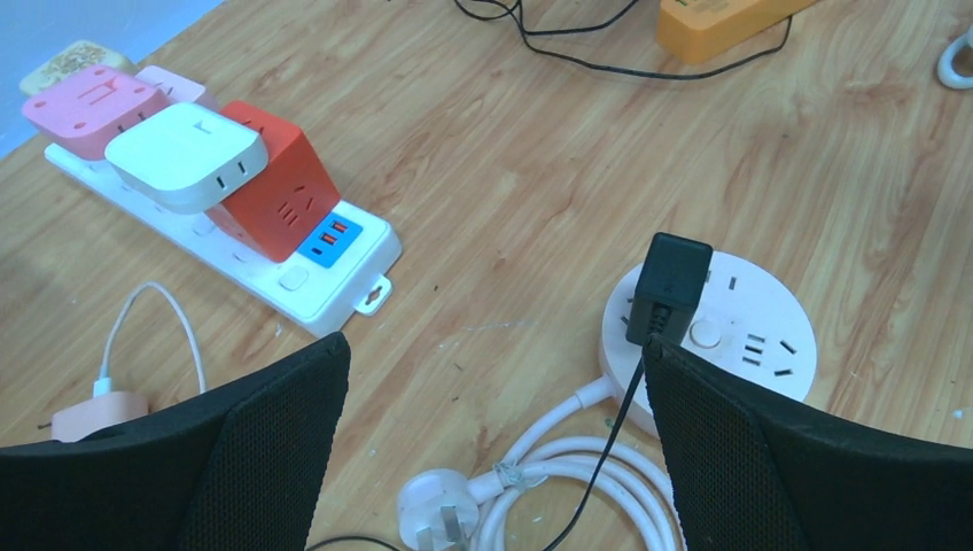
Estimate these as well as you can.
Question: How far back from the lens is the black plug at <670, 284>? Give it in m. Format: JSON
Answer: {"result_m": 0.206}

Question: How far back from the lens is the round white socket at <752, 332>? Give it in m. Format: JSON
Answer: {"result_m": 0.240}

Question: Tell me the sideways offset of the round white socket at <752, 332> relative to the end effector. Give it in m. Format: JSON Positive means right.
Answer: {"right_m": 0.125}

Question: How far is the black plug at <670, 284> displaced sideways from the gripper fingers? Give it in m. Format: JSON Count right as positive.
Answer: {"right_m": 0.073}

